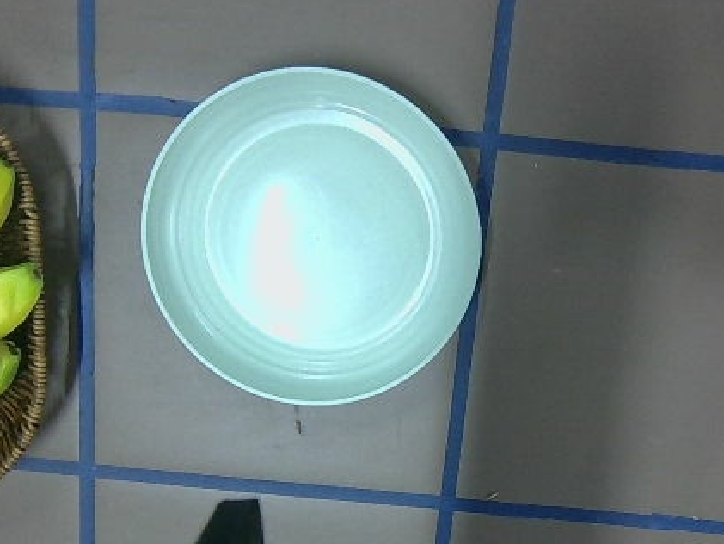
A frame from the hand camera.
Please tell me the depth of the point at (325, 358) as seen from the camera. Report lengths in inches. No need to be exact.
20 in

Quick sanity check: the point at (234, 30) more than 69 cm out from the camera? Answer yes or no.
no

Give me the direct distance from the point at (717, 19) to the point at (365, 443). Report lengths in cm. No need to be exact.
33 cm

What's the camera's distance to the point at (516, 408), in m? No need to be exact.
0.50 m

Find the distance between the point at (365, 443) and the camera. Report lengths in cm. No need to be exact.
51 cm

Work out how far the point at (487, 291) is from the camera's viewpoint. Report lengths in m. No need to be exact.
0.49 m

